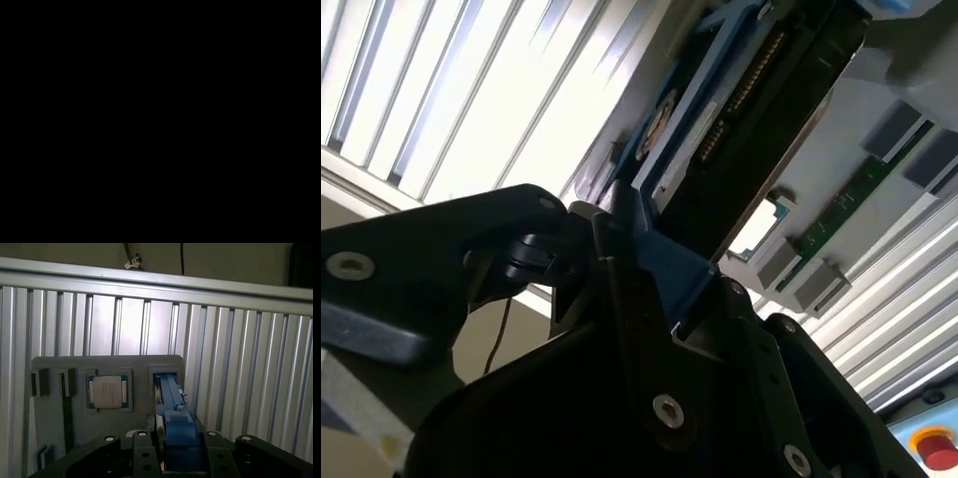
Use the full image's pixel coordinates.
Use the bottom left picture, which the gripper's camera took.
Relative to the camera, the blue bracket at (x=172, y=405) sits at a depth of 16.0 centimetres.
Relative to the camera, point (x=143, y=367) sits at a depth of 26.3 centimetres.
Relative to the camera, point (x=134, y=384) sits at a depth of 26.2 centimetres.
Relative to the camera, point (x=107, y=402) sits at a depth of 25.2 centimetres.
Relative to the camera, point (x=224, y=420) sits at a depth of 28.3 centimetres.
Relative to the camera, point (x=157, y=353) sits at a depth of 26.9 centimetres.
